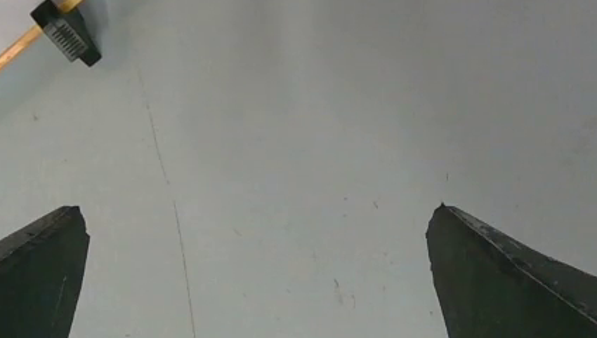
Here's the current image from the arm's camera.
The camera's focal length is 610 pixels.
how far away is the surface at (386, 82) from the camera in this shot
26.4 cm
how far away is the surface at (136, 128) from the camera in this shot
29.6 cm
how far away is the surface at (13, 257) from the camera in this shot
10.5 cm
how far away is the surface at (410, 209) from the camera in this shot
25.0 cm
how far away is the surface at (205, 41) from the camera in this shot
29.5 cm
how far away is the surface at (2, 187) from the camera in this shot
31.2 cm
